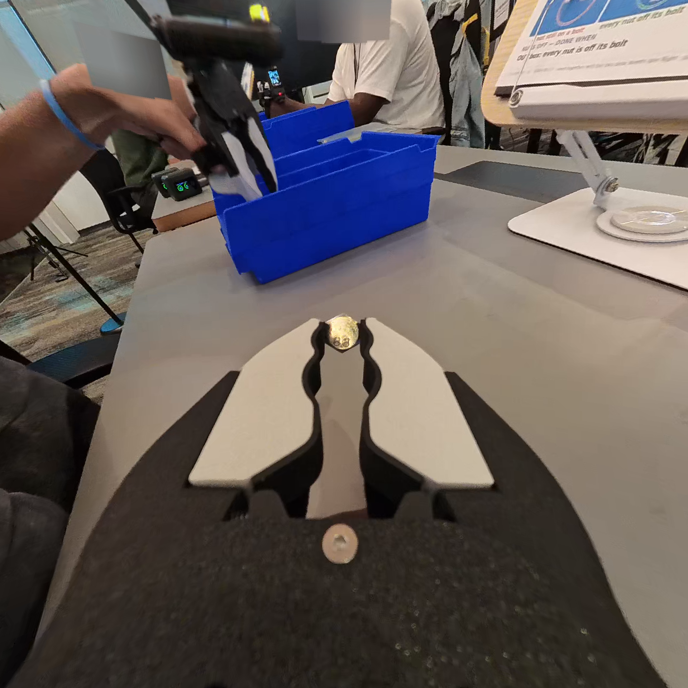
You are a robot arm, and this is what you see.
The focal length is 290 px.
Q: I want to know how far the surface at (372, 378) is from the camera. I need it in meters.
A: 0.099 meters
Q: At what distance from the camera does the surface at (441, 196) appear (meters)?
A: 0.493 meters
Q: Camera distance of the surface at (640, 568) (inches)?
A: 4.9 inches
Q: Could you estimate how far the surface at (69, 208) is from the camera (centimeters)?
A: 390.9 centimeters
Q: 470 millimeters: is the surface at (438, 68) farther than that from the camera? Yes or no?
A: Yes
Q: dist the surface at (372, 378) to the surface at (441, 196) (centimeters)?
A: 49.9 centimeters
